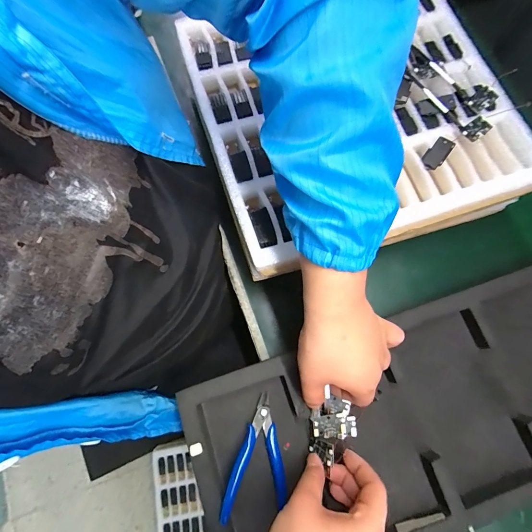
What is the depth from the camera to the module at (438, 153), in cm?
33.3
